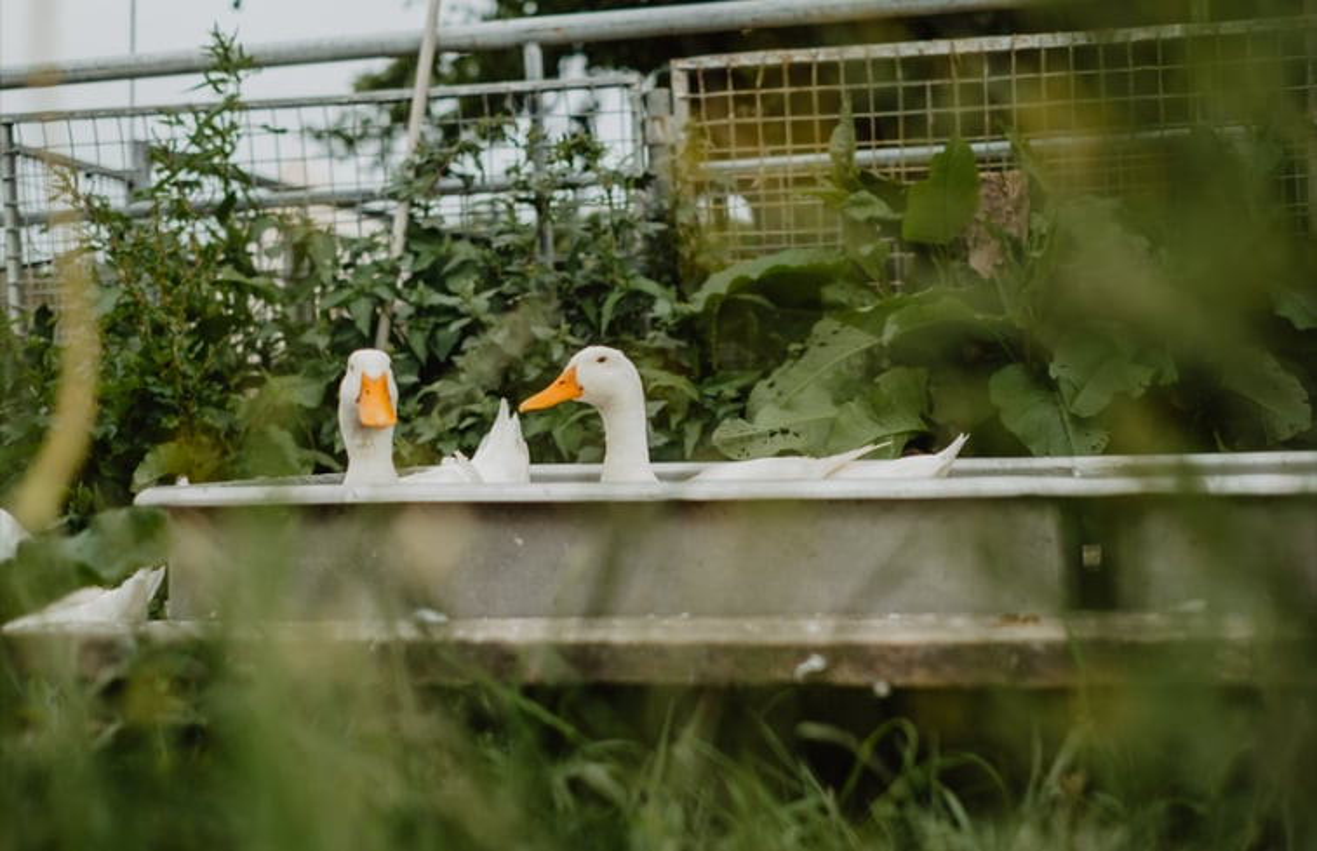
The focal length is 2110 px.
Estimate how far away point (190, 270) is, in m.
2.916
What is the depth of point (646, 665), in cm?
182.3
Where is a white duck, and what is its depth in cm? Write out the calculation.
Location: (632, 441)
Opposite edges: (528, 399), (931, 472)
Span in the image = √((931 − 528)² + (472 − 399)²) = 410 px
Physical span ≈ 46.8 cm
Distance = focal length × physical span ÷ span in the image = 2110 × 46.8 ÷ 410 = 240.8 cm
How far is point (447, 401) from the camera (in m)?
2.880
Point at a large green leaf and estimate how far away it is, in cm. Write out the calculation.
Location: (827, 401)
Opposite edges: (714, 432), (924, 373)
Span in the image = √((924 − 714)² + (432 − 373)²) = 218 px
Physical span ≈ 27.9 cm
Distance = focal length × physical span ÷ span in the image = 2110 × 27.9 ÷ 218 = 270.0 cm
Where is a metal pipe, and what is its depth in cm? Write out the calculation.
Location: (538, 150)
Opposite edges: (531, 42), (547, 265)
Span in the image = √((547 − 531)² + (265 − 42)²) = 224 px
Physical span ≈ 33.5 cm
Distance = focal length × physical span ÷ span in the image = 2110 × 33.5 ÷ 224 = 315.6 cm
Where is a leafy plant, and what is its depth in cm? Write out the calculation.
Location: (1022, 326)
Opposite edges: (693, 305), (1309, 326)
Span in the image = √((1309 − 693)² + (326 − 305)²) = 616 px
Physical span ≈ 77.1 cm
Distance = focal length × physical span ÷ span in the image = 2110 × 77.1 ÷ 616 = 264.1 cm
